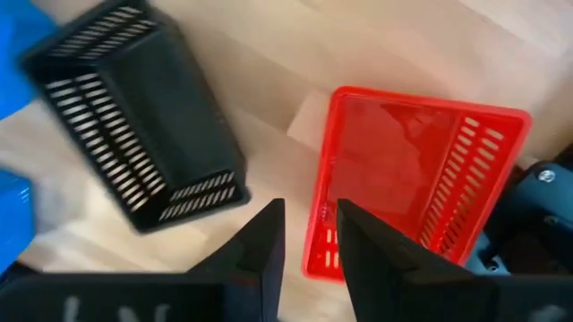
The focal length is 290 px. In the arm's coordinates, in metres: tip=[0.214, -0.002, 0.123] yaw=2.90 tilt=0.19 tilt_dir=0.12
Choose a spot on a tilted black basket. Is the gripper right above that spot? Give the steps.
Tilted black basket: pixel (134, 116)
Where the gripper would land: (328, 118)
Error right in the picture ≈ -0.163 m
Error up in the picture ≈ -0.007 m
Picture right, in the arm's axes = (cos(yaw), sin(yaw)) = (cos(2.90), sin(2.90)) = (-0.971, 0.239)
Picture up, in the arm's axes = (-sin(yaw), cos(yaw)) = (-0.239, -0.971)
Move = error right × picture right + error up × picture up = -0.163 × (-0.971, 0.239) + (-0.007) × (-0.239, -0.971) = (0.160, -0.032) m
New position = tip + move = (0.214, -0.002) + (0.160, -0.032) = (0.374, -0.034) m
Distance to move = √(0.160² + (-0.032)²) = 0.163 m
Lined up (within 0.02 m)? 0.163 ≥ 0.02, so no
